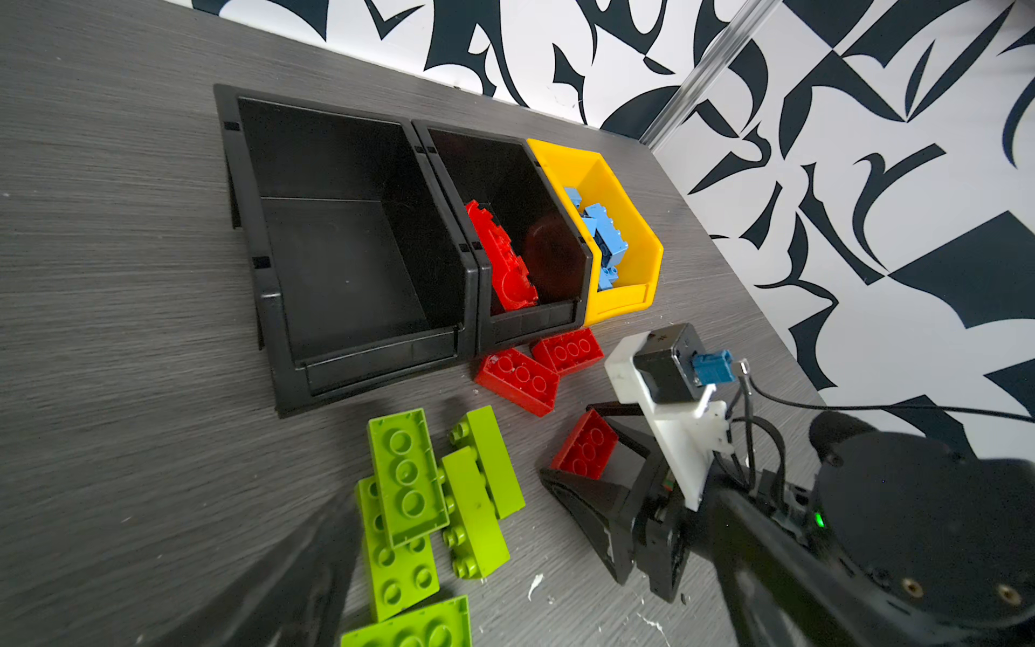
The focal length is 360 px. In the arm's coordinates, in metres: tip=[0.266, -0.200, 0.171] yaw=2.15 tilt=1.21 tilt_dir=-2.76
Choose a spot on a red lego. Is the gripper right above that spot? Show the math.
Red lego: pixel (585, 448)
Going straight down, the gripper lands at: (398, 575)
Error right in the picture ≈ 0.135 m
Error up in the picture ≈ 0.087 m
Picture right, in the arm's axes = (cos(yaw), sin(yaw)) = (cos(2.15), sin(2.15)) = (-0.547, 0.837)
Picture up, in the arm's axes = (-sin(yaw), cos(yaw)) = (-0.837, -0.547)
Move = error right × picture right + error up × picture up = 0.135 × (-0.547, 0.837) + 0.087 × (-0.837, -0.547) = (-0.147, 0.065) m
Target = tip + move = (0.266, -0.200) + (-0.147, 0.065) = (0.119, -0.135) m
Distance to move = √((-0.147)² + 0.065²) = 0.161 m
Lined up (within 0.02 m)? 0.161 ≥ 0.02, so no
